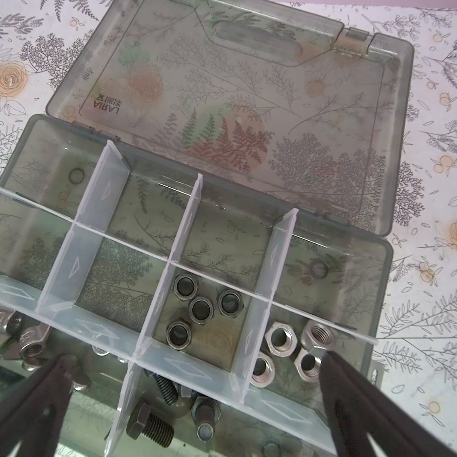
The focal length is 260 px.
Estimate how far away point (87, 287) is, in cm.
23.1
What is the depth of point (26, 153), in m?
0.21
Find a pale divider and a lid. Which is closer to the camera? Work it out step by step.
Pale divider: pixel (243, 375), depth ≈ 17.2 cm
Lid: pixel (266, 96), depth ≈ 26.3 cm
Depths: 17.2 < 26.3
Closer to the camera: pale divider
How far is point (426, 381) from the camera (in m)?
0.21
